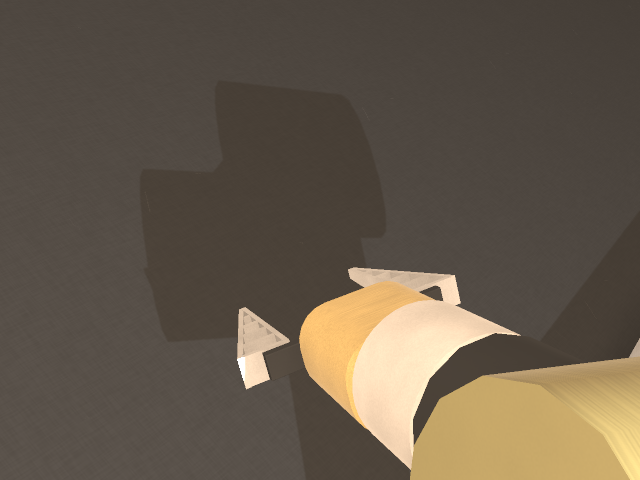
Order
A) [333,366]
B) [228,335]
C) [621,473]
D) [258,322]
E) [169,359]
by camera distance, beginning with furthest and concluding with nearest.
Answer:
[228,335] → [169,359] → [258,322] → [333,366] → [621,473]

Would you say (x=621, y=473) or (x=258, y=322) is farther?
(x=258, y=322)

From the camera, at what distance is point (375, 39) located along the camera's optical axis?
103.4 cm

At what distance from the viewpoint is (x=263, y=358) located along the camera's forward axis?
0.371m

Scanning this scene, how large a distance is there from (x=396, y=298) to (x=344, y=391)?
0.054 m

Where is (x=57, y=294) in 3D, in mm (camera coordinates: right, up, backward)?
(-192, -40, -551)

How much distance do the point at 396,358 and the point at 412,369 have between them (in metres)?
0.013

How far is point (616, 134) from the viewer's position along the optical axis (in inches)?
44.66

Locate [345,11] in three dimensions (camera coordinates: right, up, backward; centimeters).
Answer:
(3.6, 32.0, -105.6)

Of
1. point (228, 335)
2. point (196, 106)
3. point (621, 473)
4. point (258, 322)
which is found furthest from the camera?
point (196, 106)

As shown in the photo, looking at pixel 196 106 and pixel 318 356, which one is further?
pixel 196 106

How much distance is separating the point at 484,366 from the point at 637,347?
596 millimetres

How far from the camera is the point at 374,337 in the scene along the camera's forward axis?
11.98 inches

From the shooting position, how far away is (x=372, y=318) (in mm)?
334

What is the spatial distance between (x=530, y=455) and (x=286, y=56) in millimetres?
784

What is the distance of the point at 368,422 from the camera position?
303 millimetres

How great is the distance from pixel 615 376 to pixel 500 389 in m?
0.030

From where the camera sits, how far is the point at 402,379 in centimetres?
27.4

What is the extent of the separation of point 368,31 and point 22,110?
52.9 centimetres

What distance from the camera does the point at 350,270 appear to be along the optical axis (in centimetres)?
47.1

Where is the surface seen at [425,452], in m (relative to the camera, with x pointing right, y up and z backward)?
(0.030, -0.060, -0.214)

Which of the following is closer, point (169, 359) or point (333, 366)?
point (333, 366)

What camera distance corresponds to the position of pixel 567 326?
0.766m
